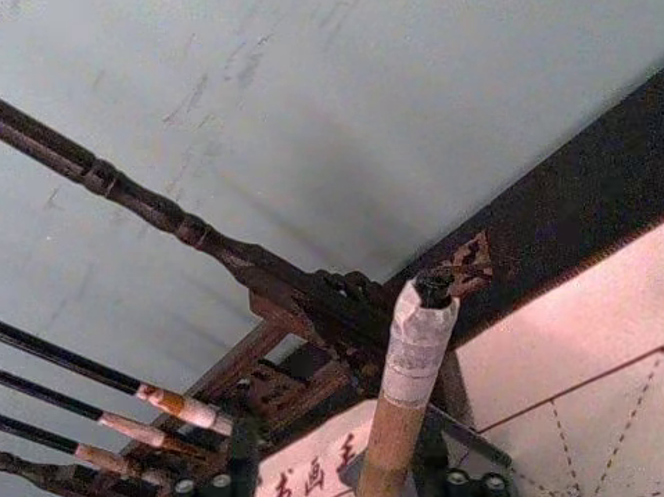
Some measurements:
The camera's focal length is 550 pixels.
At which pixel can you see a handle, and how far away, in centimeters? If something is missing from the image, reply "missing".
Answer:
(394,422), 15.0 centimetres
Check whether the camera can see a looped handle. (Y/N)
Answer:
N
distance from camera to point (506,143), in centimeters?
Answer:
It's about 32.5 centimetres away.
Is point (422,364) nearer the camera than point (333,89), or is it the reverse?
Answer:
Point (422,364), by the look of it.
